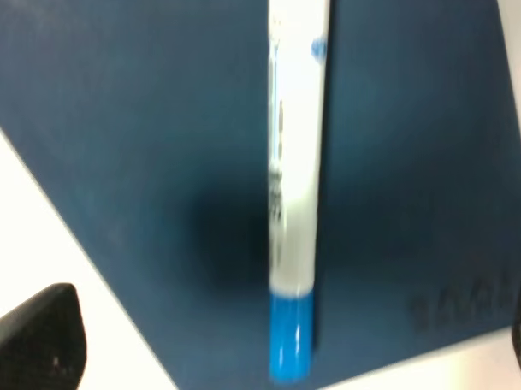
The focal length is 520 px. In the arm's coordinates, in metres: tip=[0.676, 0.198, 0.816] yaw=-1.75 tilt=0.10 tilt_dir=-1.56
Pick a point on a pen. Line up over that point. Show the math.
Pen: pixel (297, 2)
Spot straight below the gripper: (271, 217)
Gap right in the image: about 0.007 m
Gap up in the image: about 0.067 m
Image right, in the arm's axes = (cos(yaw), sin(yaw)) = (cos(-1.75), sin(-1.75)) = (-0.178, -0.984)
Image up, in the arm's axes = (-sin(yaw), cos(yaw)) = (0.984, -0.178)
Move = gap right * image right + gap up * image up = 0.007 * (-0.178, -0.984) + 0.067 * (0.984, -0.178) = (0.065, -0.019) m
Goal = tip + move = (0.676, 0.198) + (0.065, -0.019) = (0.741, 0.179) m
Distance to move = sqrt(0.065^2 + (-0.019)^2) = 0.068 m
Lined up to begin with (within 0.02 m)? 0.068 >= 0.02, so no
